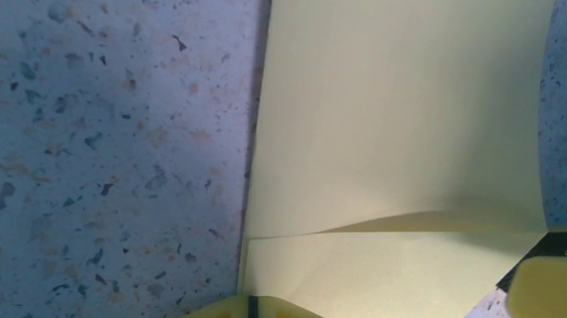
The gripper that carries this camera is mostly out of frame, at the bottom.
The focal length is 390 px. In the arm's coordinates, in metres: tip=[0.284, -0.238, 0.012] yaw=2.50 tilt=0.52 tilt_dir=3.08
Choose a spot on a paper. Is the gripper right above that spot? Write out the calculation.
Paper: at (398, 126)
Going straight down, the gripper lands at: (249, 312)
Error right in the image ≈ 0.042 m
Error up in the image ≈ 0.044 m
Image right, in the arm's axes = (cos(yaw), sin(yaw)) = (cos(2.50), sin(2.50)) = (-0.801, 0.598)
Image up, in the arm's axes = (-sin(yaw), cos(yaw)) = (-0.598, -0.801)
Move = error right × image right + error up × image up = 0.042 × (-0.801, 0.598) + 0.044 × (-0.598, -0.801) = (-0.060, -0.010) m
Target = tip + move = (0.284, -0.238) + (-0.060, -0.010) = (0.224, -0.248) m
Distance to move = √((-0.060)² + (-0.010)²) = 0.061 m
Lined up (within 0.02 m)? 0.061 ≥ 0.02, so no
